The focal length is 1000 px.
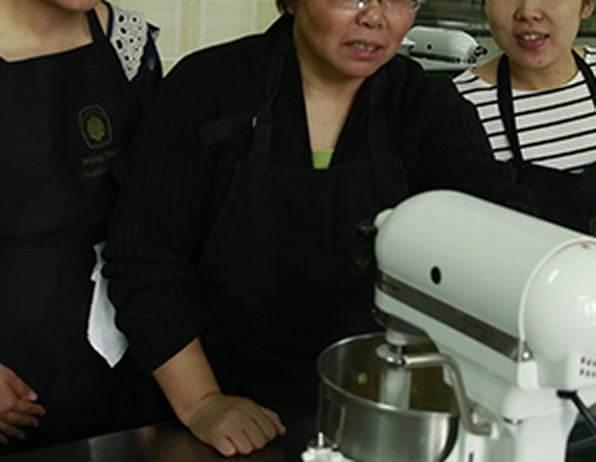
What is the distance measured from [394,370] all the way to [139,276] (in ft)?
1.76

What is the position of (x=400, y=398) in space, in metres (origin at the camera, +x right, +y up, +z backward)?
(0.10, -0.17, -1.03)

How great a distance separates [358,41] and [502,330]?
708mm

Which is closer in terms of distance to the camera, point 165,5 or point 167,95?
point 167,95

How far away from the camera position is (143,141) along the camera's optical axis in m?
1.50

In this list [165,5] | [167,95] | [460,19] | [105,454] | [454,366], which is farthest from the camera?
[460,19]

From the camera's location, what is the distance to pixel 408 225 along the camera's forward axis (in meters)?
0.94

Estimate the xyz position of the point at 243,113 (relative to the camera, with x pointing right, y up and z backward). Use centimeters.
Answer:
(-8, 18, -149)

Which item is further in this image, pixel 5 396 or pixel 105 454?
pixel 5 396

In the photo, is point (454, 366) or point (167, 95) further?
point (167, 95)

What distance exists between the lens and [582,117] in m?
2.23

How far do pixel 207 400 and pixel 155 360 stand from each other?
0.10 m

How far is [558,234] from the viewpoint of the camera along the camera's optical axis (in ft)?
2.73

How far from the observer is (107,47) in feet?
5.73

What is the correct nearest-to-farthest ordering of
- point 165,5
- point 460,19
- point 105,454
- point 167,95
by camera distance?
point 105,454 < point 167,95 < point 165,5 < point 460,19

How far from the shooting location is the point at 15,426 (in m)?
1.67

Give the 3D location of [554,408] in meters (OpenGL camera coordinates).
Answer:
(0.21, -0.15, -0.87)

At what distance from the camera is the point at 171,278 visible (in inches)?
57.0

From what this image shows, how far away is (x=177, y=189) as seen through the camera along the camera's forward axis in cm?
147

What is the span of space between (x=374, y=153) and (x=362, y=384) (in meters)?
0.53

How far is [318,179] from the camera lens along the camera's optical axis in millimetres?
1500

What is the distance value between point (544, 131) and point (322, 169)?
2.82 ft

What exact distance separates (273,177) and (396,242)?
22.5 inches
